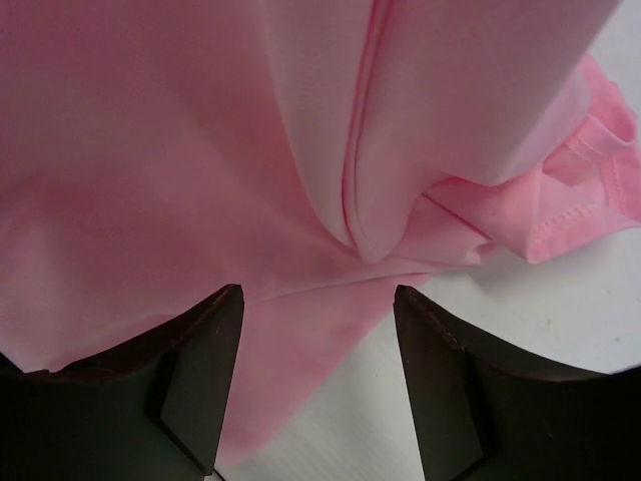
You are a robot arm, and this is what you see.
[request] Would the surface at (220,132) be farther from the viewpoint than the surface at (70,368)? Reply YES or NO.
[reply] YES
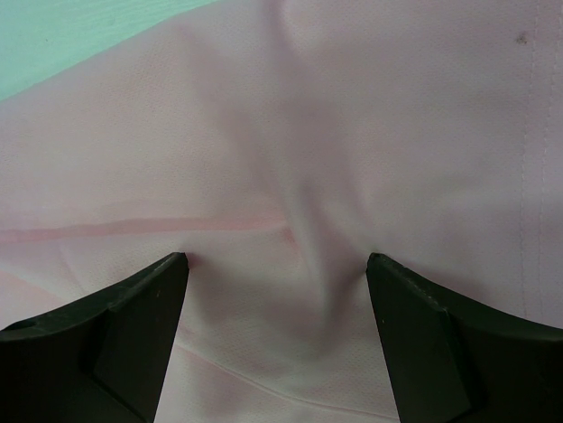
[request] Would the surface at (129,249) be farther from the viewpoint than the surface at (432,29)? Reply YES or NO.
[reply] YES
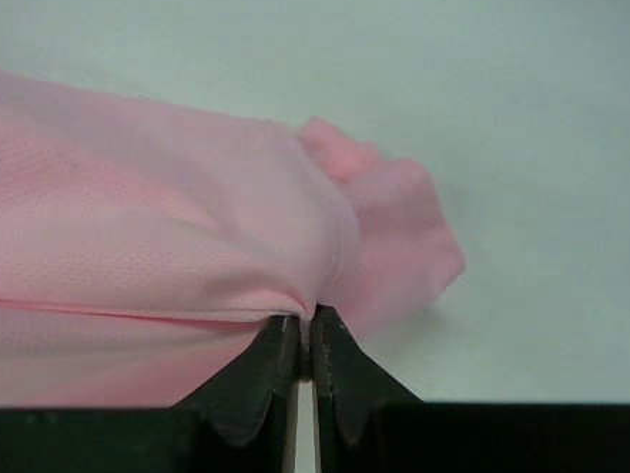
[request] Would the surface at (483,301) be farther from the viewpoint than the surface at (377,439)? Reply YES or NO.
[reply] YES
